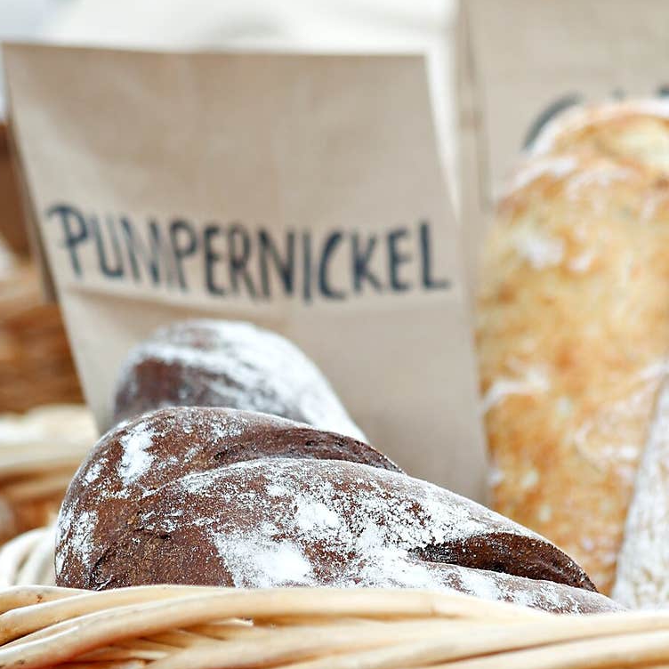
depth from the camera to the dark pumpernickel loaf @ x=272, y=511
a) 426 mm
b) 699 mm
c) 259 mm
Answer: b)
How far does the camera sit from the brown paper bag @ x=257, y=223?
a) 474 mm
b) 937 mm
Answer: b)
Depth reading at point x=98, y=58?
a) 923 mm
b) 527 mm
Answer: a)
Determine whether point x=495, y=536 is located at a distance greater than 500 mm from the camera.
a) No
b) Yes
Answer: b)
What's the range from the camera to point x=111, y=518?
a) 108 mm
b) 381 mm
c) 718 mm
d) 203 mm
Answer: c)
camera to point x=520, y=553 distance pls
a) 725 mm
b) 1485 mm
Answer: a)
